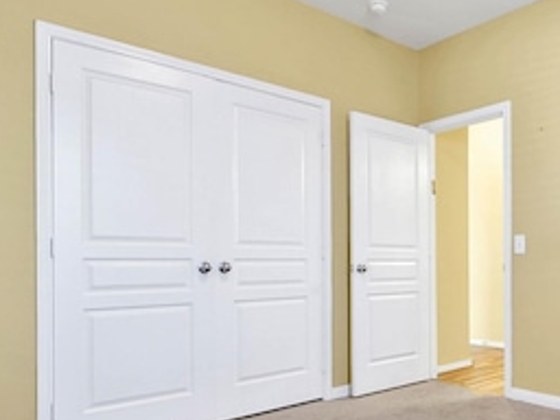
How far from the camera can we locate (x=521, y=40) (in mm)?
3223

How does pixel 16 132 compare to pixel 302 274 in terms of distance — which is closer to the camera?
pixel 16 132

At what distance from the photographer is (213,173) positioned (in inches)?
124

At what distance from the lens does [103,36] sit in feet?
9.82

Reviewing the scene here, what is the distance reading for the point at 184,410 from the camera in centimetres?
292

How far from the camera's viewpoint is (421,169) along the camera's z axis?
12.7 feet

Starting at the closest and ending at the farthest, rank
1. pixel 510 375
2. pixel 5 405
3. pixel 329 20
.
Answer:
1. pixel 5 405
2. pixel 510 375
3. pixel 329 20

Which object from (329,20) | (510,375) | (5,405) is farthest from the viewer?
(329,20)

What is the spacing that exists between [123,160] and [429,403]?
87.6 inches

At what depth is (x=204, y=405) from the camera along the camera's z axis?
2971 mm

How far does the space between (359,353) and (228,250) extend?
44.8 inches

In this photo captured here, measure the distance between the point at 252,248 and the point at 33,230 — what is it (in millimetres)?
1054

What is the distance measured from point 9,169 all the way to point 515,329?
9.23ft

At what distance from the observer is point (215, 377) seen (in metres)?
3.03

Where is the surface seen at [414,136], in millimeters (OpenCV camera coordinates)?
(1062, -553, 3875)

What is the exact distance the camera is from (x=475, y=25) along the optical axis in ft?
11.7

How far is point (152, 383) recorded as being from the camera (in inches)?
112

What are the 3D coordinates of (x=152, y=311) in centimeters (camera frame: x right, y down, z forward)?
(-60, 55, 290)

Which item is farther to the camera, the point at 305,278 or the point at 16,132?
the point at 305,278

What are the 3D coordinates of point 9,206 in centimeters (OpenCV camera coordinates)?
(-109, 2, 268)

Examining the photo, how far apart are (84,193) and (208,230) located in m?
0.61

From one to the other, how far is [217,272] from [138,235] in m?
0.45

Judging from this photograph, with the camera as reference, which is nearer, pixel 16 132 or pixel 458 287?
pixel 16 132
